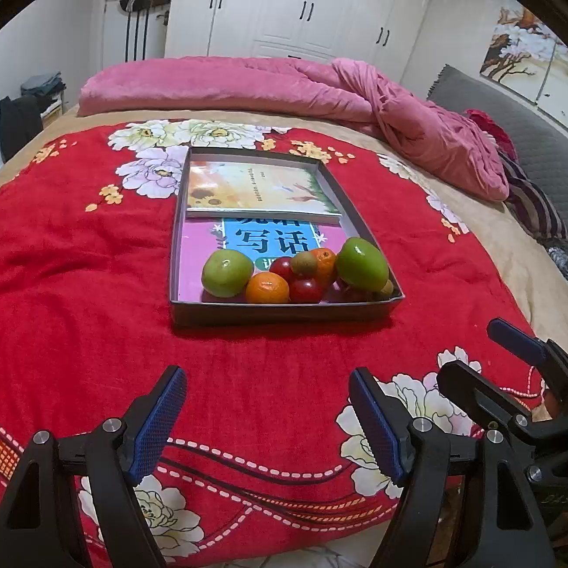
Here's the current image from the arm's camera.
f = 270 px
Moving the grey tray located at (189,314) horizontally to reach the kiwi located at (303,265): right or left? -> Right
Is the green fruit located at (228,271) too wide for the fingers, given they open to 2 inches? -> No
